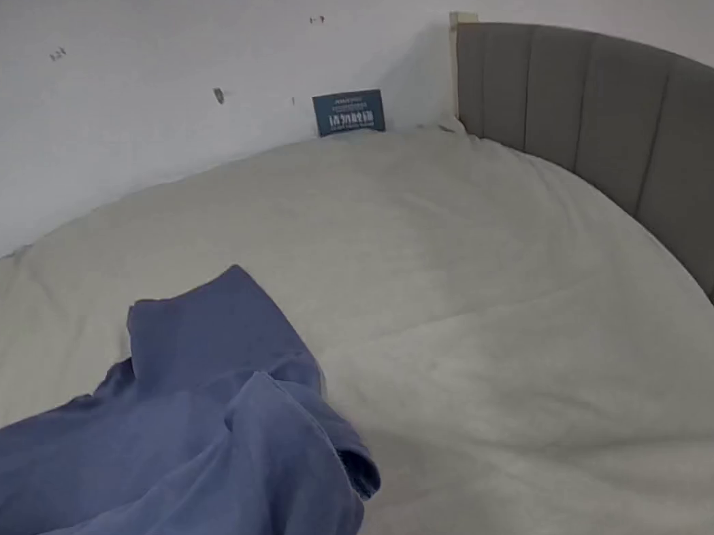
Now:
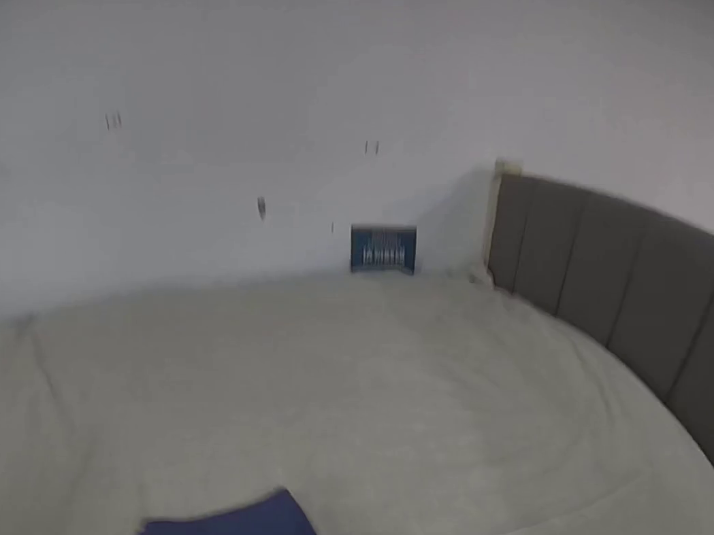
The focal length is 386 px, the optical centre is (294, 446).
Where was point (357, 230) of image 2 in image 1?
[318, 99]
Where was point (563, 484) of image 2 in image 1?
[511, 280]
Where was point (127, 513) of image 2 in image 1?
[111, 358]
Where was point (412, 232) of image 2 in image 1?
[375, 93]
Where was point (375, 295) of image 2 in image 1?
[338, 153]
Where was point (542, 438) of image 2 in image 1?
[492, 245]
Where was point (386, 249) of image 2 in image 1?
[351, 112]
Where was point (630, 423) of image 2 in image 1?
[593, 232]
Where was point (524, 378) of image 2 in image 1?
[480, 201]
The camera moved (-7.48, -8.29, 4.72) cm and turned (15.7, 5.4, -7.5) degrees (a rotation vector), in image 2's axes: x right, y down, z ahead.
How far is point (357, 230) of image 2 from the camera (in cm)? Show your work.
Same point in image 1: (318, 99)
Lens distortion: too large to triangulate
Depth ~ 86.7 cm
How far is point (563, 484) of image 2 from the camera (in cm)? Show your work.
Same point in image 1: (511, 280)
Lens distortion: too large to triangulate
Depth ~ 33.9 cm
